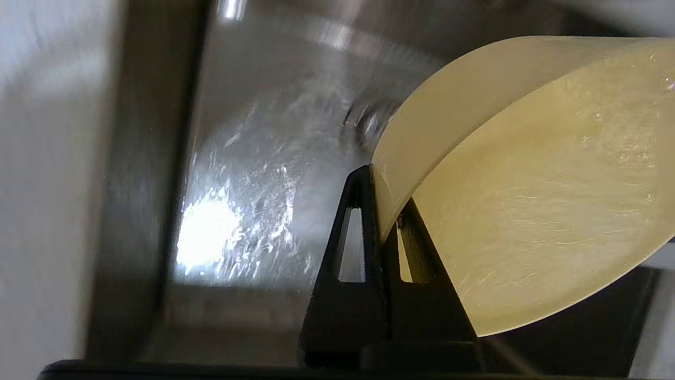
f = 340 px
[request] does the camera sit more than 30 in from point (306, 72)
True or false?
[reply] false
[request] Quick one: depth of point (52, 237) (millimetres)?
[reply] 202 mm from the camera.
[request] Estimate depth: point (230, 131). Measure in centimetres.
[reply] 40.8 cm or so.
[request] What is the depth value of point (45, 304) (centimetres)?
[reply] Roughly 20.0 cm from the viewpoint.
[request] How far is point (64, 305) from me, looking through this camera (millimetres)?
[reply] Roughly 207 mm.
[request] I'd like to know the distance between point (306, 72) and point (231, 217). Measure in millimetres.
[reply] I get 201 mm.
